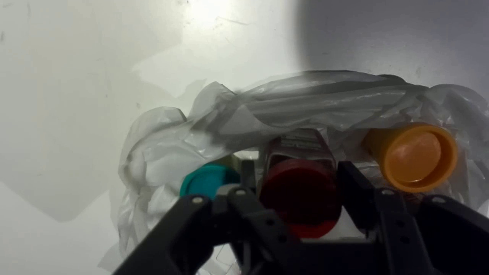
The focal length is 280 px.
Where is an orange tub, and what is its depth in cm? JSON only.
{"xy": [420, 157], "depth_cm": 19.9}
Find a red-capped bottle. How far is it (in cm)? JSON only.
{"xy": [300, 199], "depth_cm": 15.9}
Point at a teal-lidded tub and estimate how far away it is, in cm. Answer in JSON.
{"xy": [208, 179], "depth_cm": 19.6}
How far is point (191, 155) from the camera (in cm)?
18.6
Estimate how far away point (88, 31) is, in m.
0.230
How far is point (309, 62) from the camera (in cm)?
23.3
